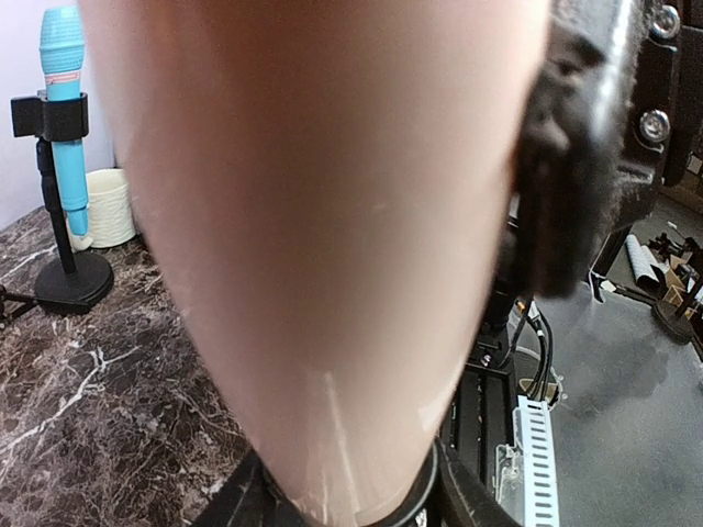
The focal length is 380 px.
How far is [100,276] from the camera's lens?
395 millimetres

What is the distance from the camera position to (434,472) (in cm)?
7.6

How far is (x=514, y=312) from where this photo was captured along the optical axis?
1.602 feet

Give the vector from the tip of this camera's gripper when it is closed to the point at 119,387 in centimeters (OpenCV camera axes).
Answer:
(-21.3, 6.1, 20.8)

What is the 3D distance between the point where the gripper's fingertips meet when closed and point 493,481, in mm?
273

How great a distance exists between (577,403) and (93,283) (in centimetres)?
59.3

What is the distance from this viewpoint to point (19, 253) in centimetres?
41.3

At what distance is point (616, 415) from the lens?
35.6 centimetres

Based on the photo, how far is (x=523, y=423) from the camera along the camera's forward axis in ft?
1.115

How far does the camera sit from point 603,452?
0.311 metres

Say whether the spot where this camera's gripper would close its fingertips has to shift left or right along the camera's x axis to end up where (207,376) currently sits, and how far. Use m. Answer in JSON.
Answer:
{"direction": "left", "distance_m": 0.132}

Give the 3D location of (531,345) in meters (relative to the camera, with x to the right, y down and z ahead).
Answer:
(0.245, 0.104, 0.440)

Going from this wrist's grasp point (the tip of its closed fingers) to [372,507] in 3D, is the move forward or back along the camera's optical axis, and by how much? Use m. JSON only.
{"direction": "back", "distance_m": 0.024}

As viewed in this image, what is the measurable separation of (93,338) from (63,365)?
0.047m

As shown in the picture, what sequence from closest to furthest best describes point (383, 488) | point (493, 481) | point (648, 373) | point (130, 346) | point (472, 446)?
point (383, 488), point (493, 481), point (472, 446), point (130, 346), point (648, 373)

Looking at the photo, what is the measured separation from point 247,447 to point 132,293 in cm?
24.2

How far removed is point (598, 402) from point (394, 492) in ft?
1.478

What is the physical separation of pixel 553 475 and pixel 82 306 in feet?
1.729

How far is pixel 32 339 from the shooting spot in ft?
1.016

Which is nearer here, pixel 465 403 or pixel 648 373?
pixel 465 403

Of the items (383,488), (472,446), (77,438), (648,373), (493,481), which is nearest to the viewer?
(383,488)

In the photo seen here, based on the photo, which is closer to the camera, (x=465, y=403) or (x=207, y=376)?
(x=207, y=376)

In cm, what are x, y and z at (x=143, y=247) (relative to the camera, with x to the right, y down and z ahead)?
(-28.2, -2.5, 48.3)

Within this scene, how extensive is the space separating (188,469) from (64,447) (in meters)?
0.115

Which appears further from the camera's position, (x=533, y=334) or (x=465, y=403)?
(x=533, y=334)

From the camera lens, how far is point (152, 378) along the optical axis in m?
0.318

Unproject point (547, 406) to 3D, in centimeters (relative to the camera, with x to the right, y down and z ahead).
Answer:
(23.2, 16.0, 36.3)
